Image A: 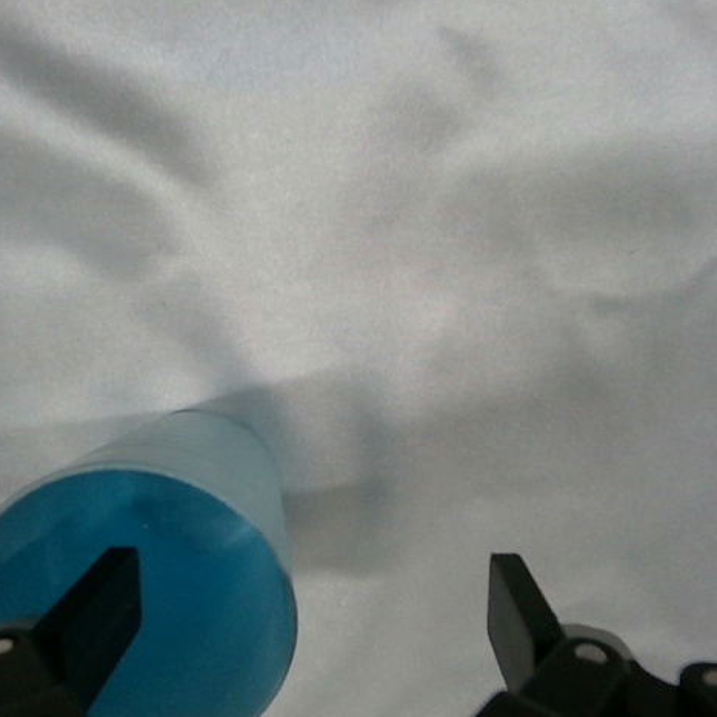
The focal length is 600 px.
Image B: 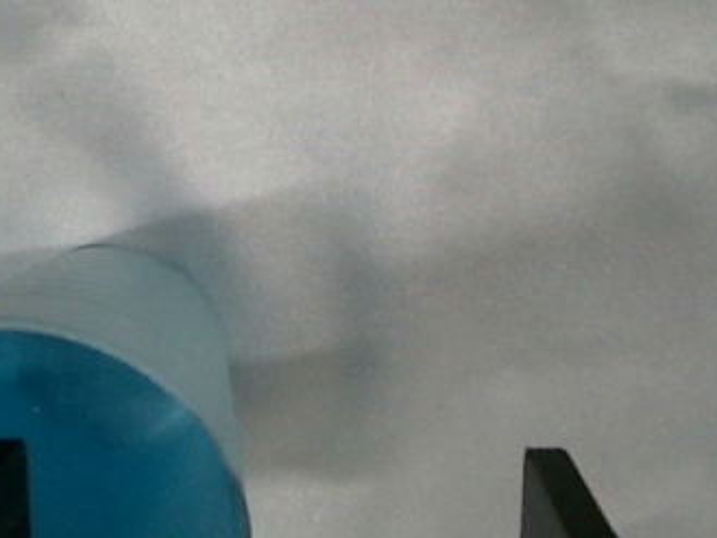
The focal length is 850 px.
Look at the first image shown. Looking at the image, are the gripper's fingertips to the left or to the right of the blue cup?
Right
